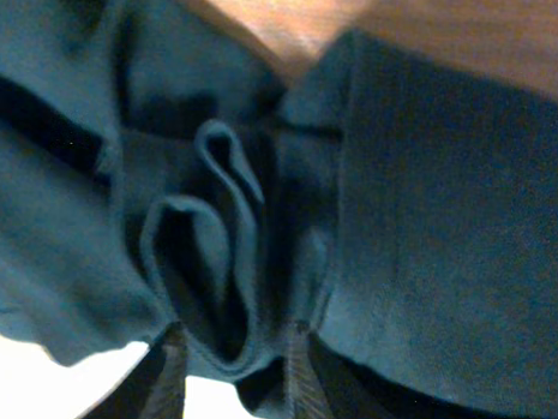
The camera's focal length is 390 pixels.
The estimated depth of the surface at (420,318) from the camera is 0.139 m.
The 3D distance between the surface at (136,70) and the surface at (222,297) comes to 0.097 m.
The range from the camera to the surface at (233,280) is 0.139 m.
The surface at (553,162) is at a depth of 0.140 m.
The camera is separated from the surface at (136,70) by 0.154 m.
